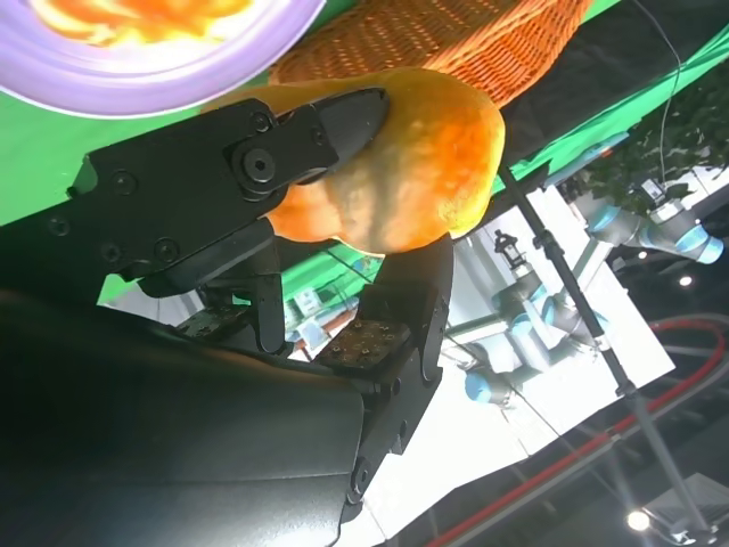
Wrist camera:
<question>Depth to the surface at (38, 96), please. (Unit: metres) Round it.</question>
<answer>0.22</answer>
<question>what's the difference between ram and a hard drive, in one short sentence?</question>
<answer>ram holds data temporarily while the computer is running, while a hard drive keeps it even when the power is off.</answer>
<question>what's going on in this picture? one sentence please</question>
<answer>a black robotic gripper is holding a rounded piece of produce or a lookalike over a table, with a dish and a basket nearby and robot arms in the background.</answer>
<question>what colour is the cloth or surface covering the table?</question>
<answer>it's bright green.</answer>
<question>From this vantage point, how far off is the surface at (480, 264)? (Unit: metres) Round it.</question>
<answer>1.77</answer>
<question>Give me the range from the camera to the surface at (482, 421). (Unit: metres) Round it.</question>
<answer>2.04</answer>
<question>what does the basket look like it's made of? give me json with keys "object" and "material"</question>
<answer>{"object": "basket", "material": "woven wicker or a wicker-like material"}</answer>
